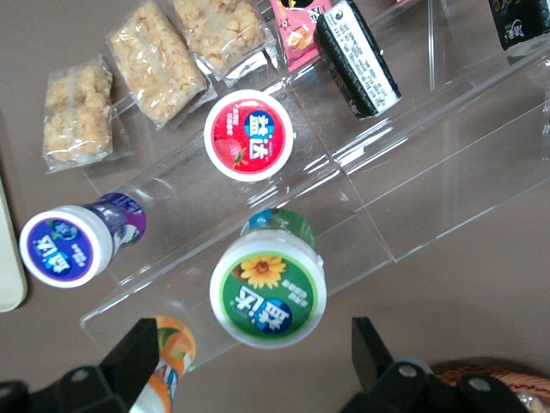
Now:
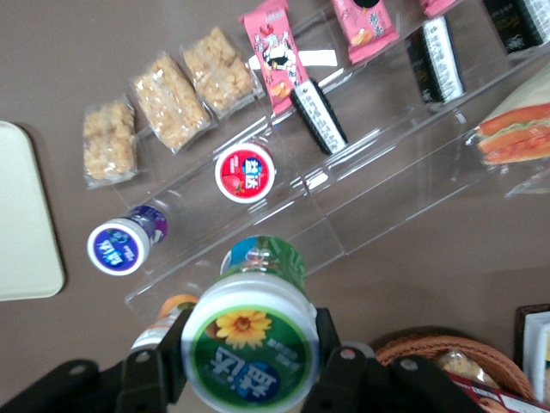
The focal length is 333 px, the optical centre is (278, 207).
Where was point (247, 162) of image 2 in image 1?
[253, 118]
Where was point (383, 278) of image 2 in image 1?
[427, 294]
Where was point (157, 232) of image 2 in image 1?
[129, 228]
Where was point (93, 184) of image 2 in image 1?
[55, 167]
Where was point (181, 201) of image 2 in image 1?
[169, 192]
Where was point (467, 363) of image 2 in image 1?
[542, 410]
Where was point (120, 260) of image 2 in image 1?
[66, 265]
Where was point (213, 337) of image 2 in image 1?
moved
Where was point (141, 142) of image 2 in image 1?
[120, 116]
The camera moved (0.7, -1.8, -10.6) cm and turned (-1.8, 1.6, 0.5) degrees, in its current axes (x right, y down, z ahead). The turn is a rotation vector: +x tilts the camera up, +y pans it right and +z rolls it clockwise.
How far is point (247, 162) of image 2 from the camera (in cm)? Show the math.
Same point in image 1: (253, 118)
Lens distortion: small
Without the rotation = (253, 118) rotated by (1.8, -1.6, -0.5) degrees = (243, 107)
Disparity in y = 107 - 162 = -55 px
Pixels from centre = 107 - 207 = -100 px
Depth = (focal length × move down - pixels from centre × move ahead) / disparity = (333 × (-1.8) - (-100) × (-10.6)) / (-55) = (-599.4 - 1060) / (-55) = -1659.4 / (-55) = 30.2 cm
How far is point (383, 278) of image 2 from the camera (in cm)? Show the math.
Same point in image 1: (427, 294)
Lens distortion: small
Without the rotation = (427, 294) rotated by (1.8, -1.6, -0.5) degrees = (416, 281)
Disparity in x = 416 - 383 = 33 px
Pixels from centre = 416 - 278 = 138 px
Depth = (focal length × move right - pixels from centre × move ahead) / disparity = (333 × 0.7 - 138 × (-10.6)) / 33 = (233.1 - (-1462.8)) / 33 = 1695.9 / 33 = 51.4 cm
